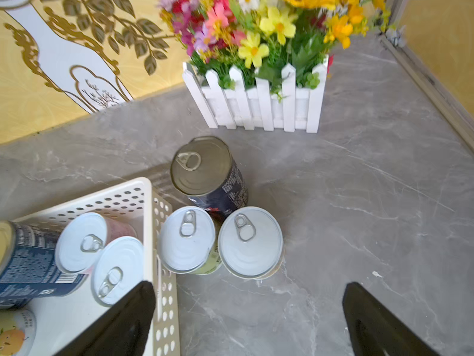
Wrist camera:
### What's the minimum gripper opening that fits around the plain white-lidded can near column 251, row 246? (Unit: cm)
7.4 centimeters

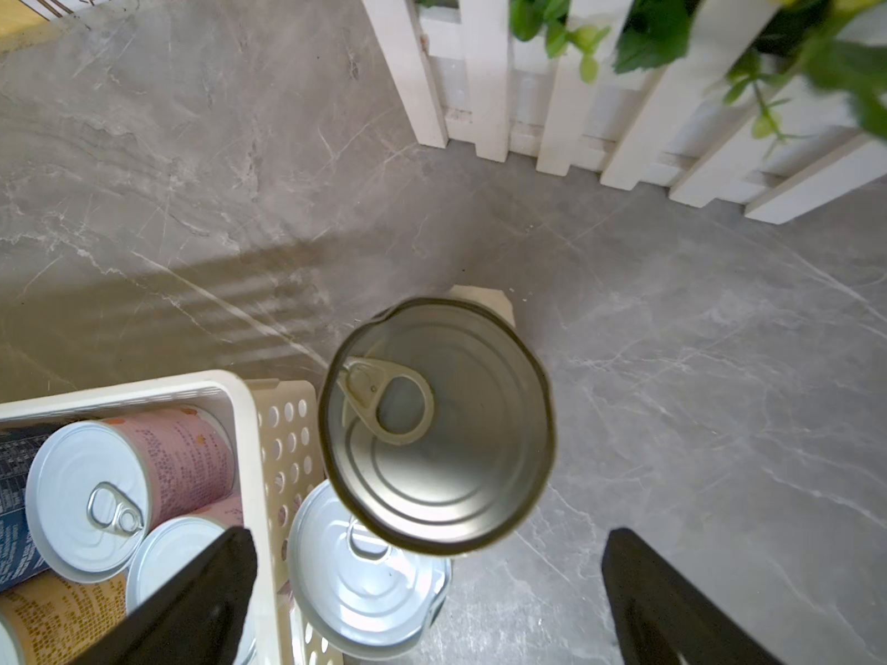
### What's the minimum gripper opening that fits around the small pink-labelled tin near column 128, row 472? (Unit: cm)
6.4 centimeters

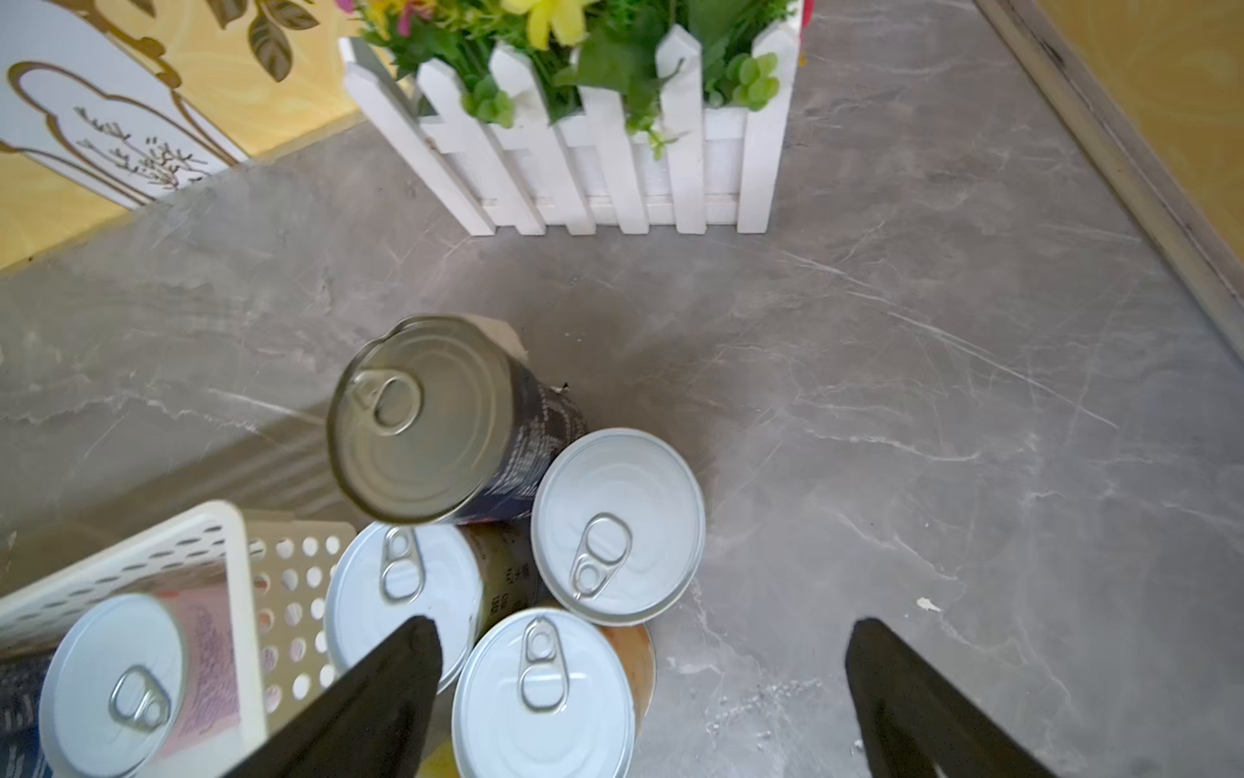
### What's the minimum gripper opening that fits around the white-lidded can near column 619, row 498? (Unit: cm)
7.4 centimeters

